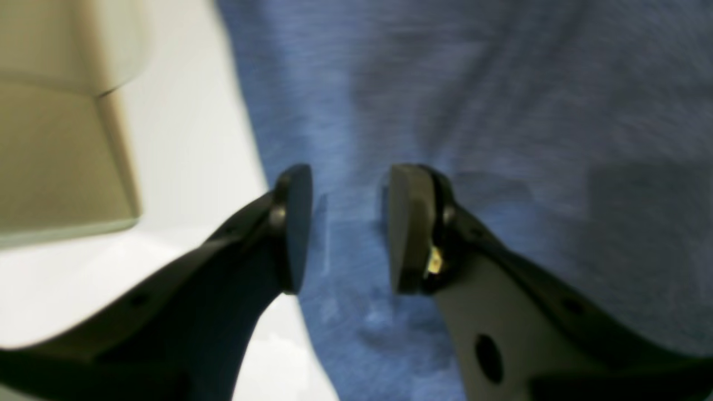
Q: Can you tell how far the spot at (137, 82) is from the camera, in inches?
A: Around 8.0 inches
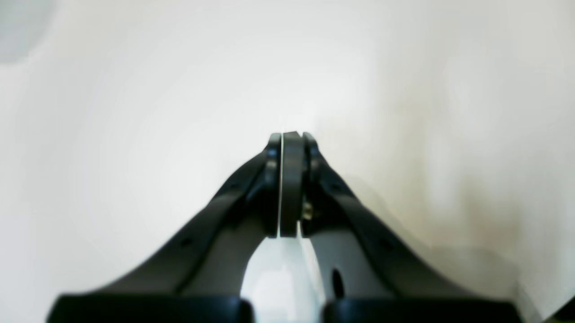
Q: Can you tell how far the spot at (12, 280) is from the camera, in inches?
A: Around 6.6 inches
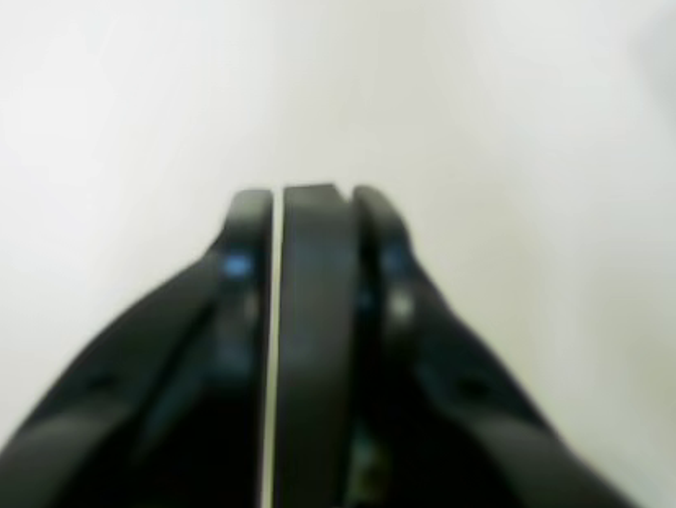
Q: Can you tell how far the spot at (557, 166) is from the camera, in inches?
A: Around 7.5 inches
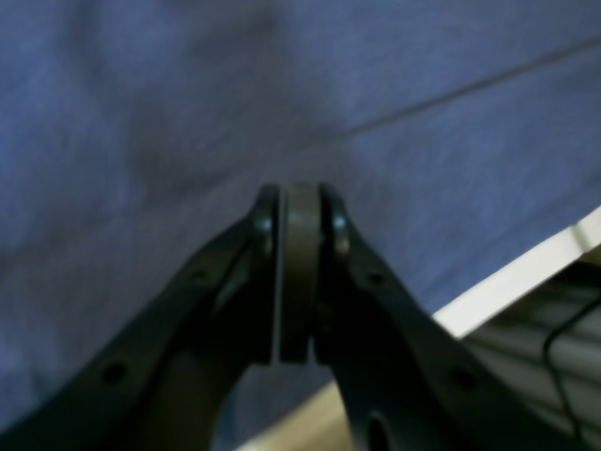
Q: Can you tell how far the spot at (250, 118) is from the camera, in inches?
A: Around 6.4 inches
